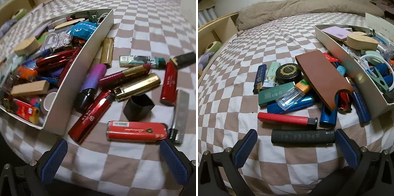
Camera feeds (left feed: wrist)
- Planning a pinch grasp on the black cap located at x=139, y=106: how wide is it?
- 3.8 centimetres.
- Give me the width of the red lighter located at x=137, y=131, please.
- 2.3 centimetres.
- The black cap located at x=139, y=106 — depth?
- 11.6 centimetres.
